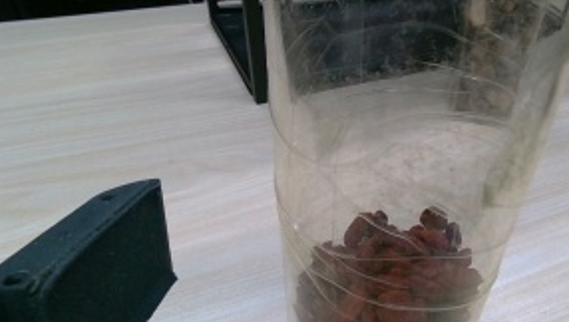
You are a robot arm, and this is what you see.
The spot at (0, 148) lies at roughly 29.6 centimeters from the camera.
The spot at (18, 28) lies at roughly 50.4 centimeters from the camera.
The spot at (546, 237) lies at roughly 20.2 centimeters from the camera.
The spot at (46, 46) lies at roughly 45.2 centimeters from the camera.
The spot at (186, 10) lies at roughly 54.1 centimeters from the camera.
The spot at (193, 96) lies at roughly 34.6 centimeters from the camera.
